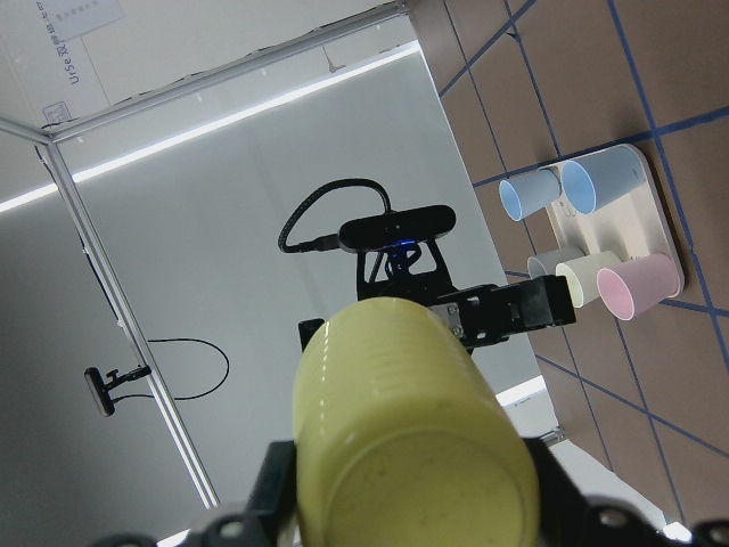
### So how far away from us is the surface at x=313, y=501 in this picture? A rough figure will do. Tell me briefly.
Somewhere near 12 cm.

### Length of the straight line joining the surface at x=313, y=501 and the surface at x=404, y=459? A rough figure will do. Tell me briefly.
~2 cm

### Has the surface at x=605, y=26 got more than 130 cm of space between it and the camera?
no

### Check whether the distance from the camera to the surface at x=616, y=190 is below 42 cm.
no

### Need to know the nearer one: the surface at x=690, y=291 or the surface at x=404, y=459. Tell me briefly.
The surface at x=404, y=459, it seems.

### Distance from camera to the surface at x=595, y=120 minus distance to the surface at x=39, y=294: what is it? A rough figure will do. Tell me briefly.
Something like -145 cm.

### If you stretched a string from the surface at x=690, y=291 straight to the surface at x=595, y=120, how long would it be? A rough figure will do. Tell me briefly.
My estimate is 27 cm.

